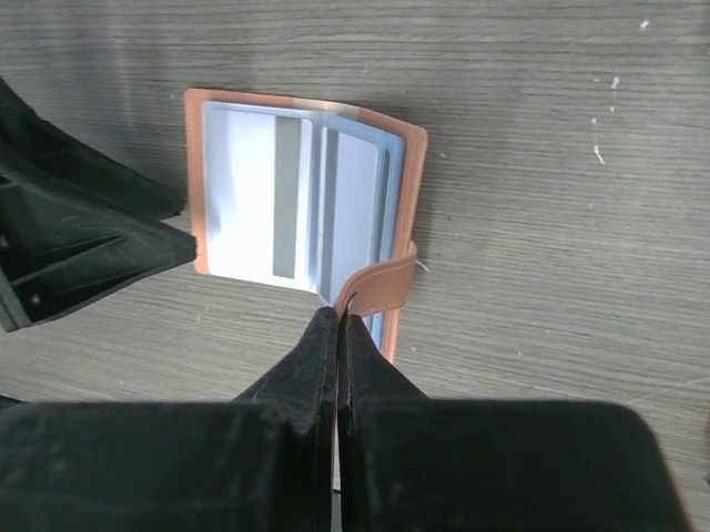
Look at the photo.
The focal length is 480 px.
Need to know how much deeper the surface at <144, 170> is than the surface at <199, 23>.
~4.1 centimeters.
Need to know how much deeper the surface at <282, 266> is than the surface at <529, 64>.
~6.8 centimeters.
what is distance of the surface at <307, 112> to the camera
~23.4 centimeters.
